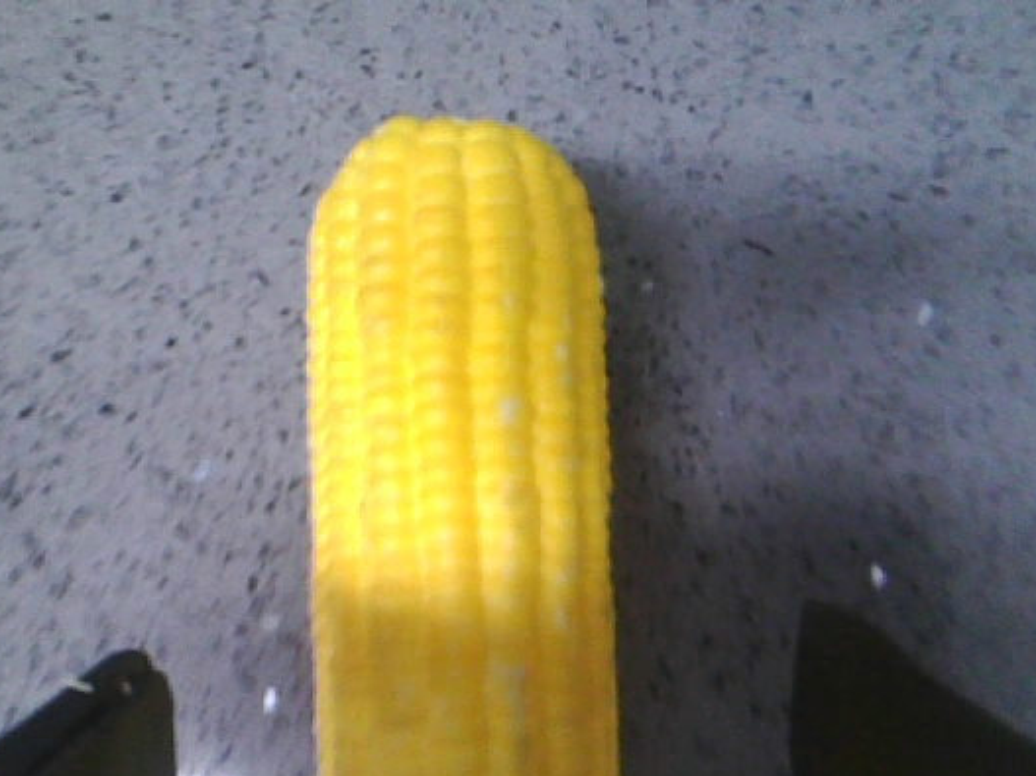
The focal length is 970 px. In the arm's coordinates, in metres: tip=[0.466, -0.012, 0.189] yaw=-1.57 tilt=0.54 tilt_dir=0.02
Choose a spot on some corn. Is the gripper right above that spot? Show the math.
Corn: pixel (462, 594)
Where the gripper would land: (497, 702)
Error right in the image ≈ -0.005 m
Error up in the image ≈ 0.015 m
Image right, in the arm's axes = (cos(yaw), sin(yaw)) = (cos(-1.57), sin(-1.57)) = (0.001, -1.000)
Image up, in the arm's axes = (-sin(yaw), cos(yaw)) = (1.000, 0.001)
Move = error right × image right + error up × image up = -0.005 × (0.001, -1.000) + 0.015 × (1.000, 0.001) = (0.015, 0.005) m
New position = tip + move = (0.466, -0.012) + (0.015, 0.005) = (0.481, -0.007) m
Length of the move = √(0.015² + 0.005²) = 0.016 m
Lined up (within 0.02 m)? 0.016 < 0.02, so yes
